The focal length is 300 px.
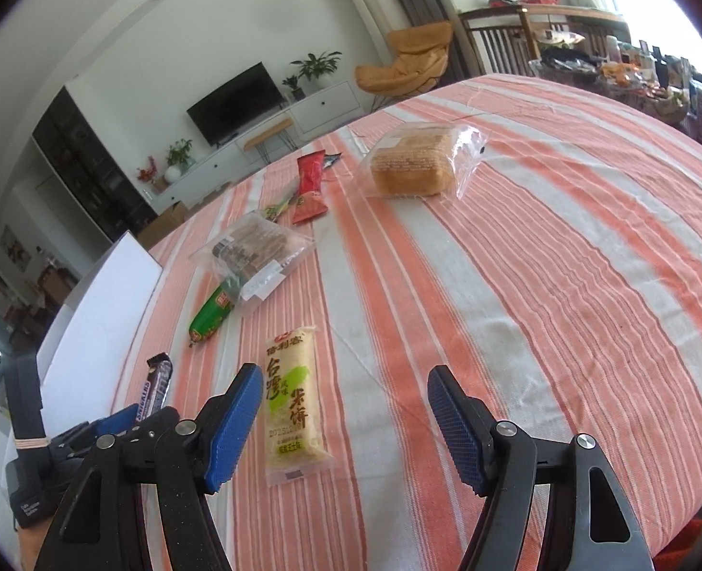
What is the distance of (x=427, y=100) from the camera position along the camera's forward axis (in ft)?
1.589

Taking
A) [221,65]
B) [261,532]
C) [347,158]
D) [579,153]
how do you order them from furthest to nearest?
[221,65], [347,158], [579,153], [261,532]

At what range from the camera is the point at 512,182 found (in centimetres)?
22.4

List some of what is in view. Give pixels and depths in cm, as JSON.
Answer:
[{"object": "yellow-green rice cracker pack", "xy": [290, 396], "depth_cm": 15.7}]

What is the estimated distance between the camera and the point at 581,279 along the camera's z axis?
140 millimetres

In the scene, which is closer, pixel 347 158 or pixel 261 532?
pixel 261 532

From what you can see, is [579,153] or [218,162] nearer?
[579,153]

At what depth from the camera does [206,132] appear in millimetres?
2398

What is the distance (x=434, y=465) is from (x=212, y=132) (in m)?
3.136

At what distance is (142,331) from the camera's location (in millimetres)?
341

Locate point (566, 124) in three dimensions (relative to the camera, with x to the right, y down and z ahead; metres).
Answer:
(0.269, -0.201, 0.254)

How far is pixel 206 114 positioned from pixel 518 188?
3.028 meters

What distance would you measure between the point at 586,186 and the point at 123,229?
3.830 m

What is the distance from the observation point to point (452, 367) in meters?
0.146

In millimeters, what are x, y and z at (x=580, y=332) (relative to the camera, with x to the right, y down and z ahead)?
(123, 24, 122)

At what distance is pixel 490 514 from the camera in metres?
0.044

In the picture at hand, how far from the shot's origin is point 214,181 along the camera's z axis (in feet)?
8.478

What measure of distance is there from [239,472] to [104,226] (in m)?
3.839
